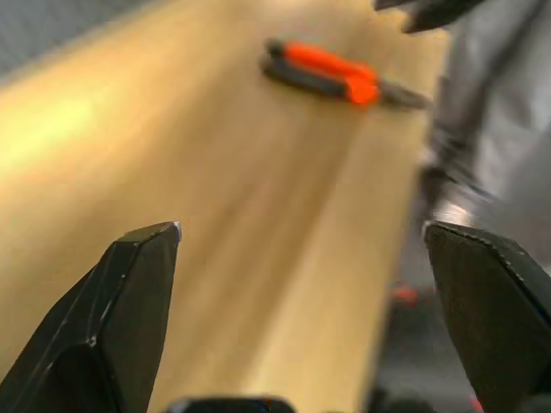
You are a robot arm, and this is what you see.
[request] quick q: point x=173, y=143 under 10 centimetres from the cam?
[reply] No.
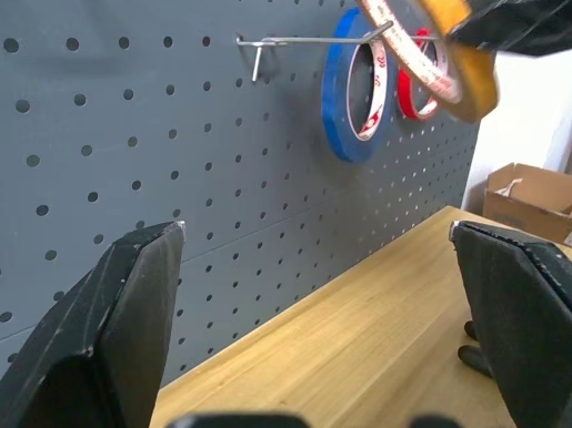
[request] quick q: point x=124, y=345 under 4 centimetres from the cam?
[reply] No.
